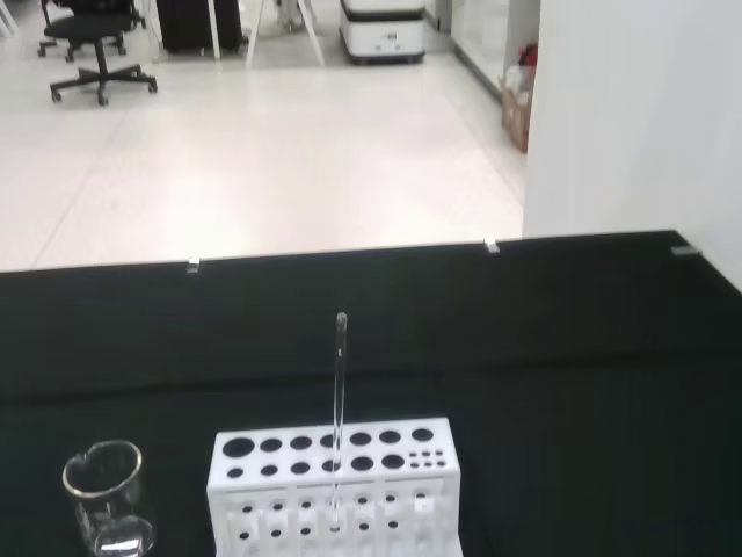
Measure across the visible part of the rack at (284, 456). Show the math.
Physical span ~ 22.7 cm
Opposite edges: (208, 490), (459, 487)
Span in pixels = sqrt((459 - 208)**2 + (490 - 487)**2) = 251 px
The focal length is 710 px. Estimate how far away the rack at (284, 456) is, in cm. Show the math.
Depth = focal length * physical span / span in pixels = 710 * 22.7 / 251 = 64.2 cm
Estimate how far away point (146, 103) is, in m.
4.157
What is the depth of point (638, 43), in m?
1.314
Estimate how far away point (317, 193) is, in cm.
304.9
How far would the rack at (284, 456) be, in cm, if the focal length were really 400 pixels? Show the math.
Depth = focal length * physical span / span in pixels = 400 * 22.7 / 251 = 36.2 cm
